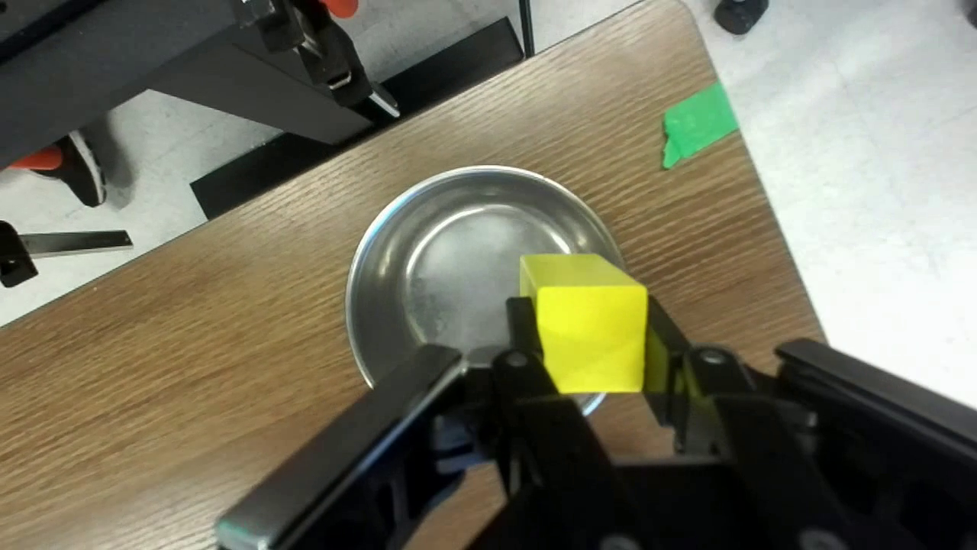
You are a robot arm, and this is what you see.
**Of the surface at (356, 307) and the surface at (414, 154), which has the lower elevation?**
the surface at (414, 154)

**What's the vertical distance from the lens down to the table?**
roughly 10.8 inches

